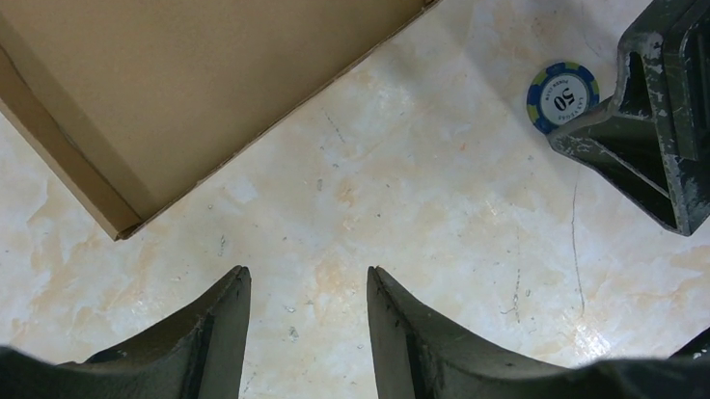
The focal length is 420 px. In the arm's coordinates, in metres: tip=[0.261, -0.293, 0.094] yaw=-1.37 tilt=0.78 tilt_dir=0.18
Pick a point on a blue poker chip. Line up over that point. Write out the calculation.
Blue poker chip: at (563, 92)
Spot straight below the gripper: (303, 247)
Error right in the image ≈ 0.142 m
Error up in the image ≈ 0.086 m
Image right, in the arm's axes = (cos(yaw), sin(yaw)) = (cos(-1.37), sin(-1.37)) = (0.199, -0.980)
Image up, in the arm's axes = (-sin(yaw), cos(yaw)) = (0.980, 0.199)
Move = error right · image right + error up · image up = 0.142 · (0.199, -0.980) + 0.086 · (0.980, 0.199) = (0.113, -0.122) m
Target = tip + move = (0.261, -0.293) + (0.113, -0.122) = (0.374, -0.415) m
Distance to move = √(0.113² + (-0.122)²) = 0.166 m
Already lined up (within 0.02 m)? 0.166 ≥ 0.02, so no
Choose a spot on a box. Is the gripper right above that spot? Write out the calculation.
Box: at (140, 82)
Spot straight below the gripper: (303, 247)
Error right in the image ≈ -0.084 m
Error up in the image ≈ 0.085 m
Image right, in the arm's axes = (cos(yaw), sin(yaw)) = (cos(-1.37), sin(-1.37)) = (0.199, -0.980)
Image up, in the arm's axes = (-sin(yaw), cos(yaw)) = (0.980, 0.199)
Move = error right · image right + error up · image up = -0.084 · (0.199, -0.980) + 0.085 · (0.980, 0.199) = (0.067, 0.099) m
Target = tip + move = (0.261, -0.293) + (0.067, 0.099) = (0.328, -0.194) m
Distance to move = √(0.067² + 0.099²) = 0.120 m
Lined up (within 0.02 m)? 0.120 ≥ 0.02, so no
